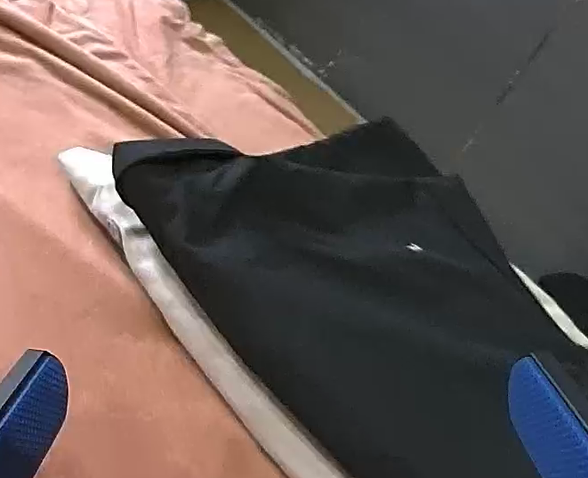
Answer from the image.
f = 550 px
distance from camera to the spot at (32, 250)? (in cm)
Looks like 34.7 cm.
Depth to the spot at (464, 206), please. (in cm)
Roughly 43.5 cm.
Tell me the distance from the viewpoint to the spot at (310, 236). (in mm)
About 344 mm.
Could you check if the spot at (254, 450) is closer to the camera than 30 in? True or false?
True.
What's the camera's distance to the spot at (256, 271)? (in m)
It's about 0.304 m away.
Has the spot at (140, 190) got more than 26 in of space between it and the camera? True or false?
False.
